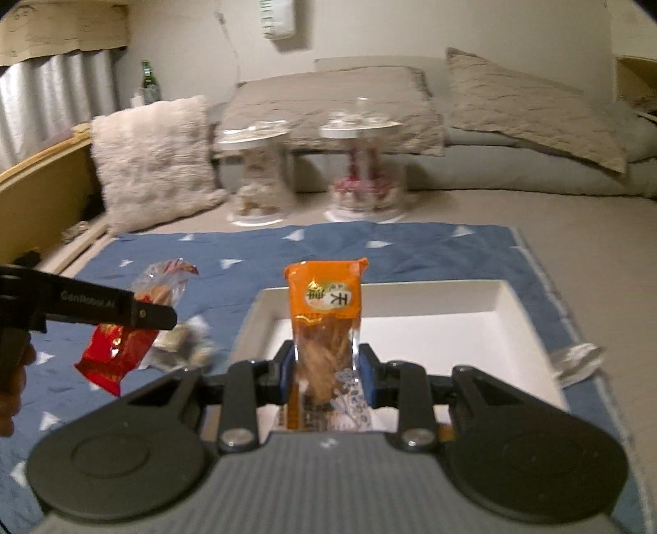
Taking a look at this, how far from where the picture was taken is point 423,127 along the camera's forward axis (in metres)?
0.756

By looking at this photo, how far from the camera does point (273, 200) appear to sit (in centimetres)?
71.3

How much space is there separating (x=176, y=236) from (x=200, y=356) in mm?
402

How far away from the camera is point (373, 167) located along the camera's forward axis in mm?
616

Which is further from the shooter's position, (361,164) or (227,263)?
(361,164)

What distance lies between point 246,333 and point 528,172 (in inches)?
34.97

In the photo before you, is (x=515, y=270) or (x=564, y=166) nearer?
(x=515, y=270)

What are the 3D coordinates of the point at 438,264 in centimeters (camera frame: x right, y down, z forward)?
(17.6, -2.3, 47.4)

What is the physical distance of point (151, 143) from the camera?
0.647m

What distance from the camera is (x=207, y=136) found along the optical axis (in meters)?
0.779

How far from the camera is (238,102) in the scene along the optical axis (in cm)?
86.1

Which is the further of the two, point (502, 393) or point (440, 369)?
point (440, 369)

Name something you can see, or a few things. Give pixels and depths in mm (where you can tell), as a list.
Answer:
- red packet (119, 349)
- orange snack packet (326, 296): 138 mm
- crumpled silver wrapper (579, 362): 263 mm
- white tray (525, 324): 287 mm

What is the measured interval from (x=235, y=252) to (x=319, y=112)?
0.498 metres

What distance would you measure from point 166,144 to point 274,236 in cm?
42.6

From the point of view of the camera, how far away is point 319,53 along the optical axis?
0.913 metres

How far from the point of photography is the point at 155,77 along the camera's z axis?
0.958m

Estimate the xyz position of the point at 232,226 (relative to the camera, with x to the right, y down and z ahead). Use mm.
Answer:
(-240, -129, 724)
